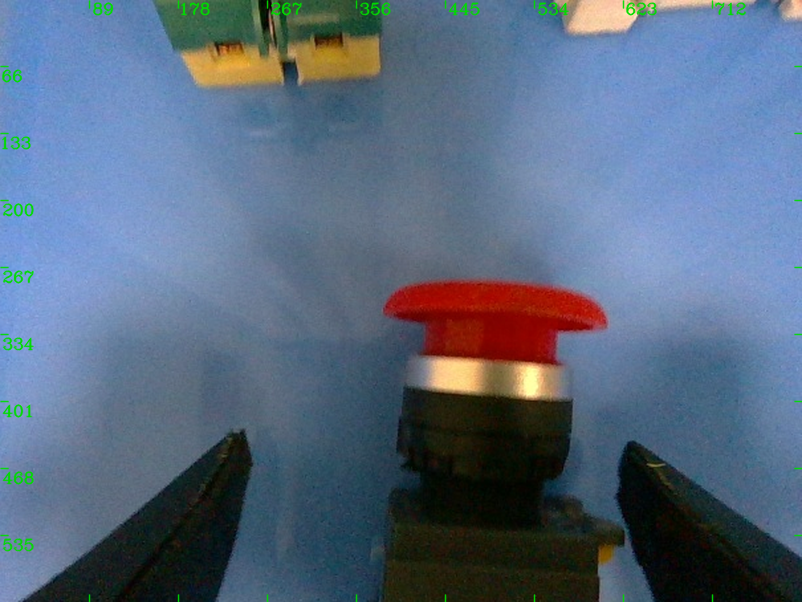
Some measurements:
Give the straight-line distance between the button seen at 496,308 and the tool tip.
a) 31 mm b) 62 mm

a

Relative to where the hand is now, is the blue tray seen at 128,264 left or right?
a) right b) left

b

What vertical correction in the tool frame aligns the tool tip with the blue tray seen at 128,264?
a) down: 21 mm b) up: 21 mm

b

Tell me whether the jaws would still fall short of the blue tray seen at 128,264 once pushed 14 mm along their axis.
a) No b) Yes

b

